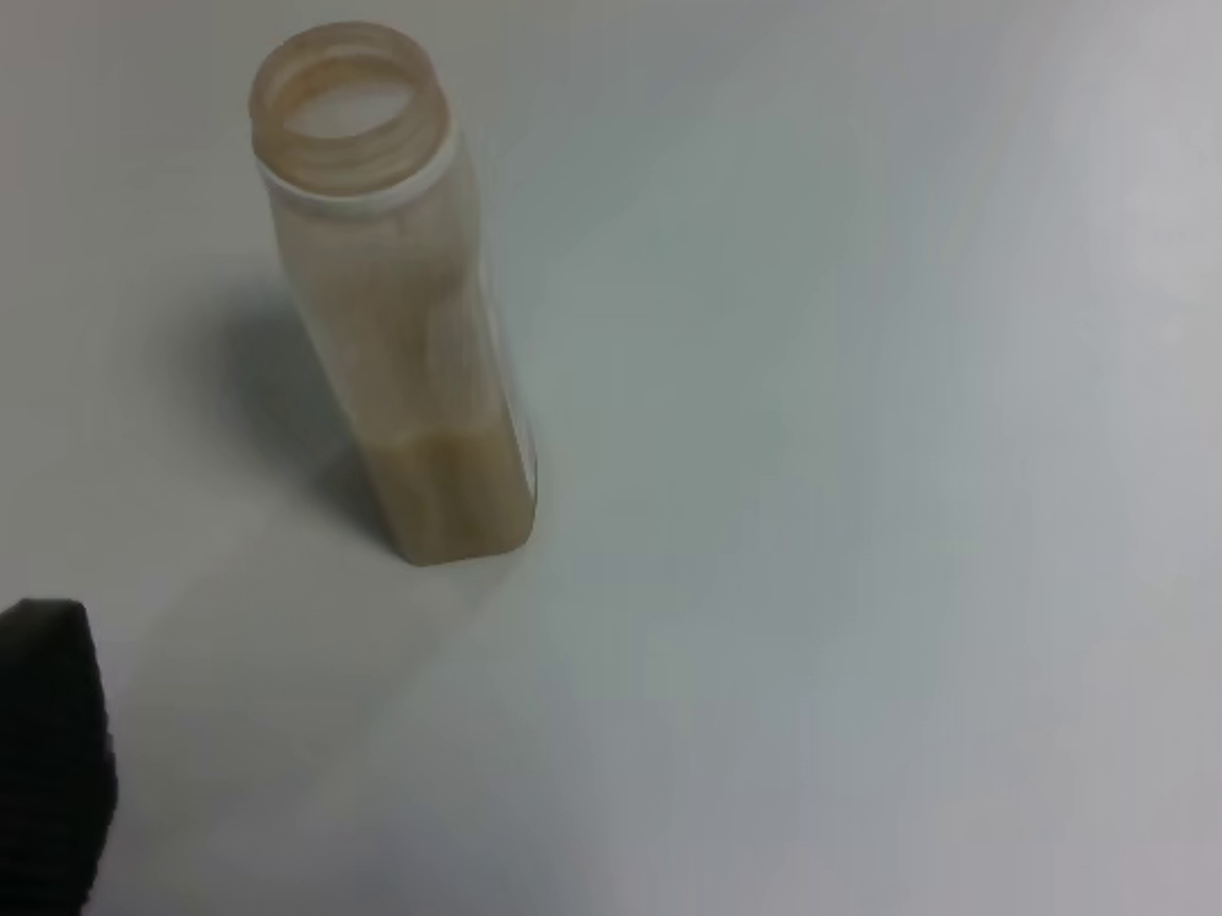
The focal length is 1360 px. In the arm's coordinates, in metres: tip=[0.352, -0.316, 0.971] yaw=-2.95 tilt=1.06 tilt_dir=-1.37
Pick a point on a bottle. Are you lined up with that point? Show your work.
Bottle: at (397, 304)
Going straight down, the gripper lands: below the picture
Error right in the picture ≈ -0.057 m
Error up in the picture ≈ 0.139 m
Picture right, in the arm's axes = (cos(yaw), sin(yaw)) = (cos(-2.95), sin(-2.95)) = (-0.982, -0.190)
Picture up, in the arm's axes = (-sin(yaw), cos(yaw)) = (0.190, -0.982)
Move = error right × picture right + error up × picture up = -0.057 × (-0.982, -0.190) + 0.139 × (0.190, -0.982) = (0.082, -0.126) m
Target = tip + move = (0.352, -0.316) + (0.082, -0.126) = (0.434, -0.442) m
Length of the move = √(0.082² + (-0.126)²) = 0.150 m
Lined up (within 0.02 m)? 0.150 ≥ 0.02, so no
